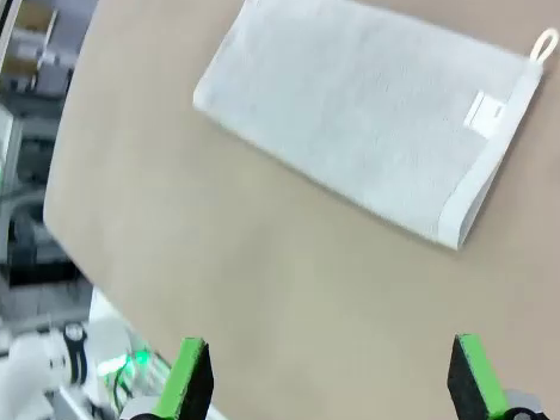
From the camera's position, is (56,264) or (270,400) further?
(56,264)

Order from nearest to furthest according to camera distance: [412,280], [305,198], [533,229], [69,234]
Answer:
[533,229]
[412,280]
[305,198]
[69,234]

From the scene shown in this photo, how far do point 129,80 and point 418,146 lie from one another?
47.7cm

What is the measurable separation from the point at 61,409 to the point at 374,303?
3.169 ft

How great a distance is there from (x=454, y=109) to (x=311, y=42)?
0.172 metres

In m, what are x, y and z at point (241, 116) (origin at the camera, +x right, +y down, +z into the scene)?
(-0.044, -0.106, 0.482)

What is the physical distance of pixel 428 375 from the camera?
350 millimetres

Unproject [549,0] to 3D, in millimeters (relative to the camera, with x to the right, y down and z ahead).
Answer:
(225, -184, 290)

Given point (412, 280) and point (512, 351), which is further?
point (412, 280)

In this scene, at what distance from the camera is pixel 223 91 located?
1.645ft

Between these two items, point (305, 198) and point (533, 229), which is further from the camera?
point (305, 198)

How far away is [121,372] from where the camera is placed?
0.809 metres

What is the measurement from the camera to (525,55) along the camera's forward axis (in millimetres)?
306

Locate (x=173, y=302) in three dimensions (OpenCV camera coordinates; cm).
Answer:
(-14.2, 12.1, 55.6)

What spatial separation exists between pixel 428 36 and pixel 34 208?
227.7 centimetres

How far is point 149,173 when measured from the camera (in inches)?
23.40

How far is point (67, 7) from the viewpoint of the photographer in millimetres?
2972

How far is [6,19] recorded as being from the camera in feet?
3.997

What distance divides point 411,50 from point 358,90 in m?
0.063

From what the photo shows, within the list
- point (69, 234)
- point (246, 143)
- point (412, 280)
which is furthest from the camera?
point (69, 234)

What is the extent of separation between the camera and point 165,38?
589 mm

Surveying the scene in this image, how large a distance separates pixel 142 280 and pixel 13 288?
217.4cm

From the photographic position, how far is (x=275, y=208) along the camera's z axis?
0.458 meters
